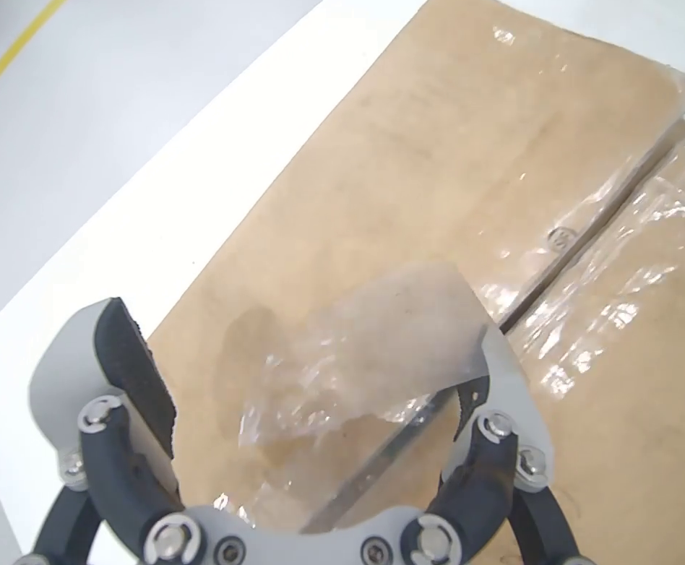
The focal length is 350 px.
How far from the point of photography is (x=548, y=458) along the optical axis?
8.4cm

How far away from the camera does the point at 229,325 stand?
16.2 cm

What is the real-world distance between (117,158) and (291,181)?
131.9 centimetres

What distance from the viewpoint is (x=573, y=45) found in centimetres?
15.3

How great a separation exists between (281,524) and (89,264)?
1.286 feet

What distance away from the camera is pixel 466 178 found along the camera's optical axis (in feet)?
0.500

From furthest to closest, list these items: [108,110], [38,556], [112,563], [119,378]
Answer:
[108,110] > [112,563] > [119,378] > [38,556]

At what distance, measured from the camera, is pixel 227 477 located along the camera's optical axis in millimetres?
147

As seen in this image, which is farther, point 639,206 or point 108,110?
point 108,110

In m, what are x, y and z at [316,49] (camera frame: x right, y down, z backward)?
(-0.027, -0.243, -0.371)

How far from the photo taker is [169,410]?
0.345 feet

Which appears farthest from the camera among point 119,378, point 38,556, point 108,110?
point 108,110

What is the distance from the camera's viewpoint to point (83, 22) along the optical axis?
132.9cm

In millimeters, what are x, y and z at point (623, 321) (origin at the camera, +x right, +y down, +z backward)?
(105, 15, -133)

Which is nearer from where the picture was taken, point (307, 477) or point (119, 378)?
point (119, 378)

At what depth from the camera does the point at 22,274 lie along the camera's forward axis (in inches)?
45.13

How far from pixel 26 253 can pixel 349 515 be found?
1.587 metres

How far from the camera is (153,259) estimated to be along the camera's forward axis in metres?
0.367

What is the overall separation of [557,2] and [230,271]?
0.400m

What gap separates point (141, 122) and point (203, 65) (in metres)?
0.292

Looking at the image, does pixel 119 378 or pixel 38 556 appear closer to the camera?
pixel 38 556

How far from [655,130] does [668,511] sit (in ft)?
0.465

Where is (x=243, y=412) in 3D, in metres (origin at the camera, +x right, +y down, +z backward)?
(-0.046, 0.061, -0.152)
